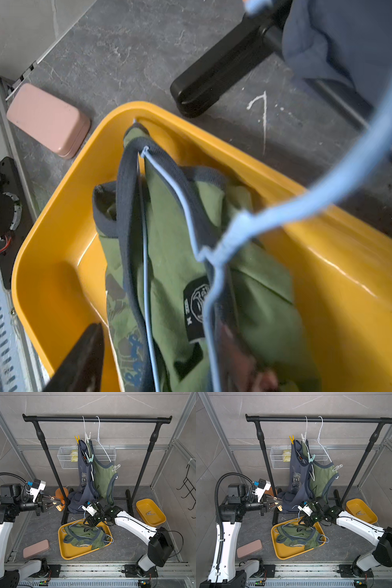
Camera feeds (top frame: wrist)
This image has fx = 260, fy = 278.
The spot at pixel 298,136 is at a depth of 278 mm.
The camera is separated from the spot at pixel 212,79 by 293 mm.
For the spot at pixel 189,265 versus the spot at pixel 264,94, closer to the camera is the spot at pixel 189,265.
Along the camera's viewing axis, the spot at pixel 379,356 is 220 mm out.
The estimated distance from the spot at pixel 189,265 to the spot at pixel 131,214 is 58 mm.
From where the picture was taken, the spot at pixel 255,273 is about 193 mm away.
